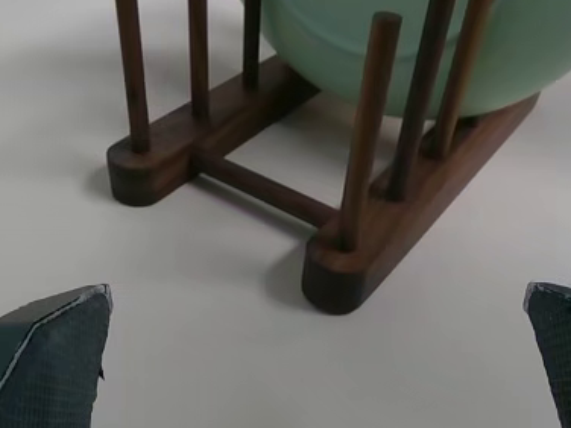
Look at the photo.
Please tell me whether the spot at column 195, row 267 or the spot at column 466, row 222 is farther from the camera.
The spot at column 466, row 222.
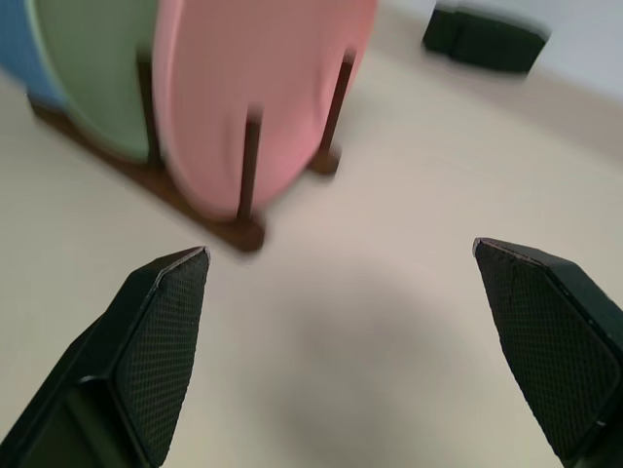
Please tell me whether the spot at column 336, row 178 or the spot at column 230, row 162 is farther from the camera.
The spot at column 336, row 178.
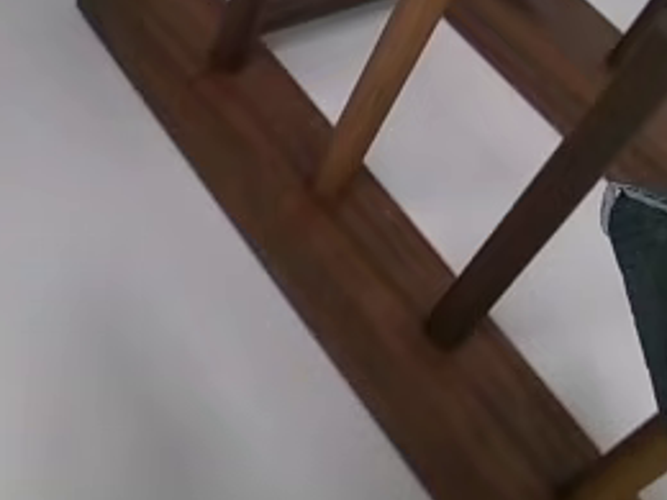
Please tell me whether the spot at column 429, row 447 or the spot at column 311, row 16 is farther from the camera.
The spot at column 311, row 16.
